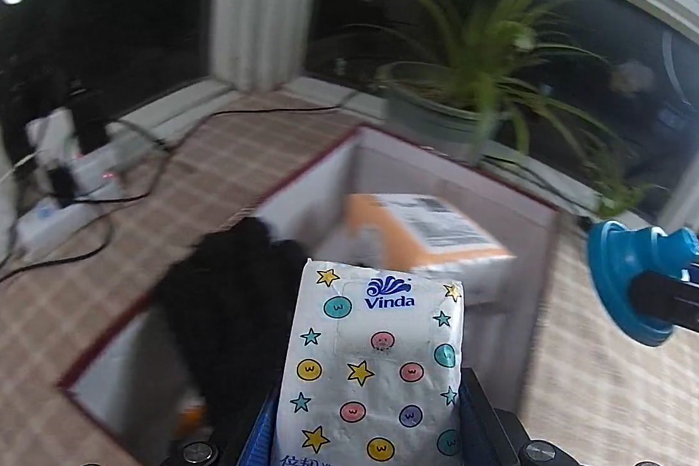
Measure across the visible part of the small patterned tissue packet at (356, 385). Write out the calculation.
Physical span ≈ 4.6 cm
Edges: (282, 379), (457, 395)
Span in pixels = √((457 − 282)² + (395 − 379)²) = 176 px
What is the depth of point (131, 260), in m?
0.29
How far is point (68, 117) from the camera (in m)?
0.26
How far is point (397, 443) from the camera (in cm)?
9.0
